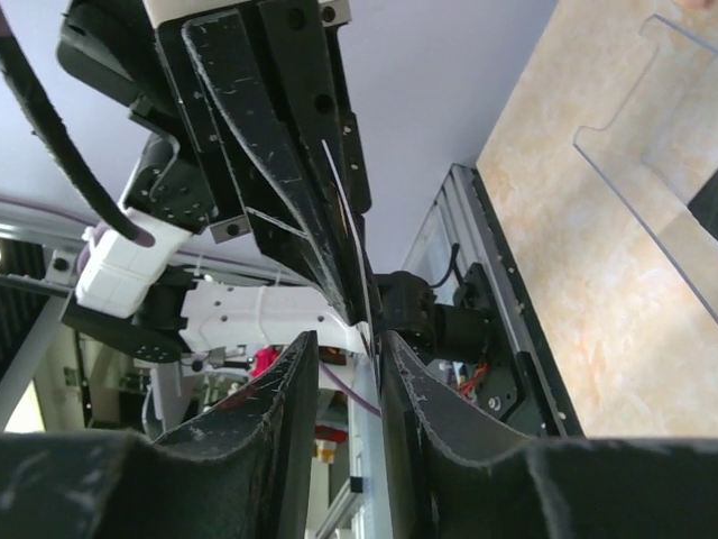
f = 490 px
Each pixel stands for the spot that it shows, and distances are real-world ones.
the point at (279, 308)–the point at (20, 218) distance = 18.9 inches
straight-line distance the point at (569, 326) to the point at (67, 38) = 16.4 inches
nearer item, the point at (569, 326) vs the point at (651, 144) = the point at (651, 144)
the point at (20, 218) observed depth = 27.8 inches
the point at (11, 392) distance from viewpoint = 142.2 inches
